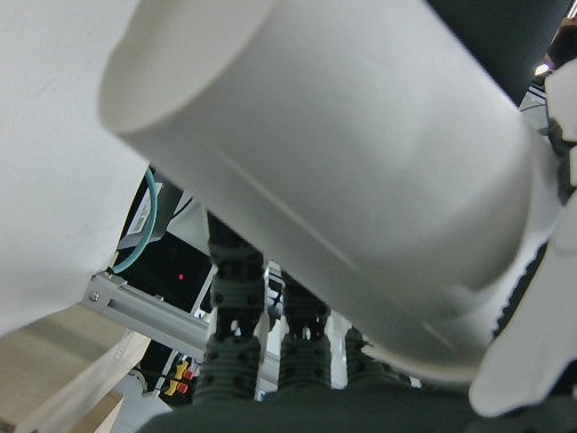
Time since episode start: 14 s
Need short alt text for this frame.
Close-up of a white cylindrical object at a robotic hand, with a metal rail and cables behind.
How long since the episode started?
14 s
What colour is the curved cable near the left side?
Teal
depth of the white cup located at (333, 157)
0.095 m.
Range to the point located at (14, 431)?
0.311 m.
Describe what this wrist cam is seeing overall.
A robotic hand with dark and white segmented fingers is up against a smooth white cylinder that fills much of the view. Behind it are a metal rail, some cabling and a light wooden piece at the lower left. A plain pale surface takes up the left side.
